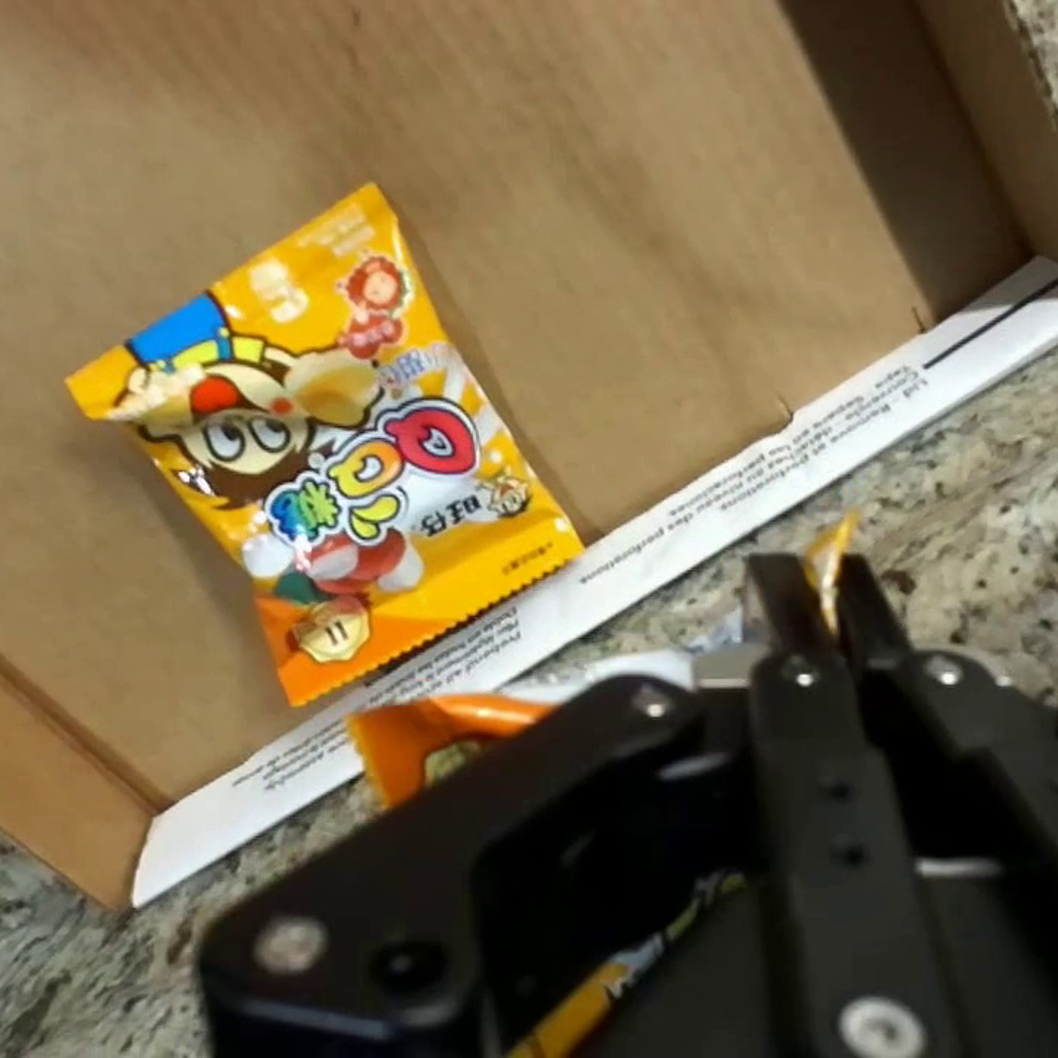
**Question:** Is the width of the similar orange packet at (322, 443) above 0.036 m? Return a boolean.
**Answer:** True

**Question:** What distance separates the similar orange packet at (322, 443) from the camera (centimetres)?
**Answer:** 28.8

